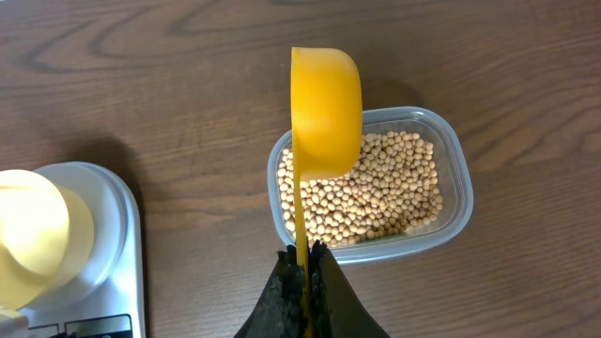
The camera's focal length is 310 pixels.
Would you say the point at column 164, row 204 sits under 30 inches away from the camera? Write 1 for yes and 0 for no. 1
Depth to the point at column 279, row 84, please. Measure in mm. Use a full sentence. From the lens, the point at column 279, row 84 is about 353 millimetres away.
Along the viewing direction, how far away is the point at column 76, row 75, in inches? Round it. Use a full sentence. In camera coordinates, the point at column 76, row 75 has a depth of 15 inches.
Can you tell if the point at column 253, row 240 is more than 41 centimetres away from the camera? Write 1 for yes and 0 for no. 0
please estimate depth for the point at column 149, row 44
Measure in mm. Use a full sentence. The point at column 149, row 44 appears at a camera distance of 379 millimetres.
